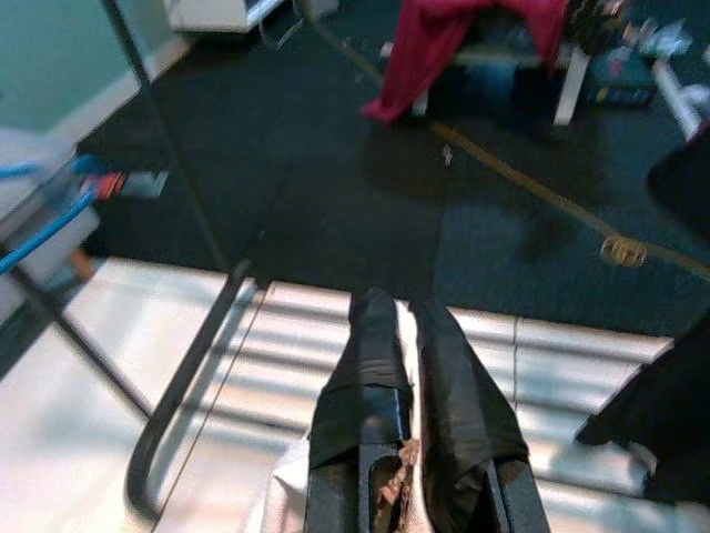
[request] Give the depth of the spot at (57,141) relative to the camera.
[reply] 87.3 cm.
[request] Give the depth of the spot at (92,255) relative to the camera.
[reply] 108.8 cm.
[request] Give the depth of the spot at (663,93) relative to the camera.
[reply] 144.1 cm.
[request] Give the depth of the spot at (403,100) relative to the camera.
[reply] 133.3 cm.
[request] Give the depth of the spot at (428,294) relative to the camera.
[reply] 96.2 cm.
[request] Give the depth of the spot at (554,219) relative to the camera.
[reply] 109.0 cm.
